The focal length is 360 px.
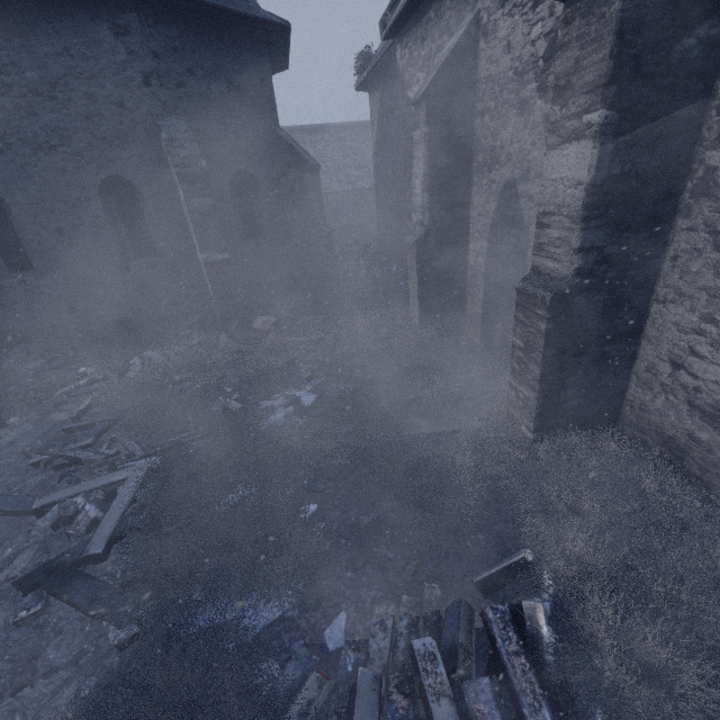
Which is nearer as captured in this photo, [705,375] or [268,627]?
[268,627]

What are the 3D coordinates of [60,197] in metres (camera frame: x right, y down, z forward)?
(-6.96, -3.77, 8.35)

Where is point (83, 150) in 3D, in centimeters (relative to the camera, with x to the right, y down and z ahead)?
(-620, -471, 808)

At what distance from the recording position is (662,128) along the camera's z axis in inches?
124

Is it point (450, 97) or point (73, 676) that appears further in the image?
point (450, 97)

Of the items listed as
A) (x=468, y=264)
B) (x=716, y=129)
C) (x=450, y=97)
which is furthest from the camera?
(x=468, y=264)

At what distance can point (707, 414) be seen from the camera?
356cm

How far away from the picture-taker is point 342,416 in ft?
19.0

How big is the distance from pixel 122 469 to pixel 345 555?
343 centimetres

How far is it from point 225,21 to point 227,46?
1.58 feet

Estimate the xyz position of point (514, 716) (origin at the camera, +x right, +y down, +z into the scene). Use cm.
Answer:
(109, 250, 253)

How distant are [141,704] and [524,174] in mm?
7382

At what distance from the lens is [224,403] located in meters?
6.46

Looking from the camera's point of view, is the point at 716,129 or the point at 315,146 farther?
the point at 315,146

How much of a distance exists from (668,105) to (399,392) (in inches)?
180

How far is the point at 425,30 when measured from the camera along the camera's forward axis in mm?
7992

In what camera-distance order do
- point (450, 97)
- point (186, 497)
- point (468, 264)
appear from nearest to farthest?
1. point (186, 497)
2. point (450, 97)
3. point (468, 264)

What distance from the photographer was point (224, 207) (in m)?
9.63

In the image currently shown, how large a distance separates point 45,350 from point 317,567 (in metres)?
10.1

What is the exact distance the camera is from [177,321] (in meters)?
10.0

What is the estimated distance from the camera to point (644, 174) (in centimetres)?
329

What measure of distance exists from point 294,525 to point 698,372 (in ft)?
14.7

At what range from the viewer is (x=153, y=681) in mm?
2623
